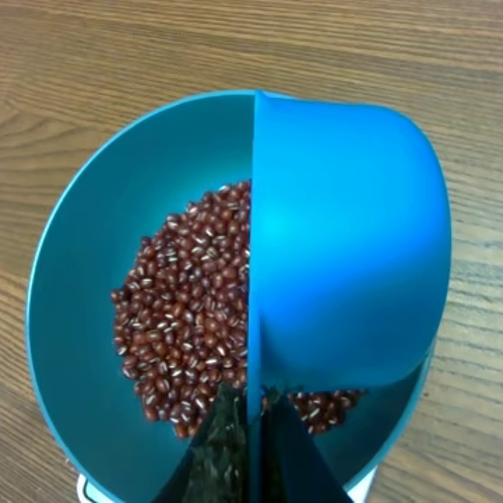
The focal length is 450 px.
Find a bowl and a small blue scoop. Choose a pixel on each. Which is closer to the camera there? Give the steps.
Bowl: at (179, 152), depth: about 21.6 cm
Small blue scoop: at (350, 236), depth: about 9.6 cm
Compare the depths: 9.6 < 21.6
Closer: small blue scoop
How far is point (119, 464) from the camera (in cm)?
18.3
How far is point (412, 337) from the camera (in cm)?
10.4
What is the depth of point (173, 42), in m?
0.332
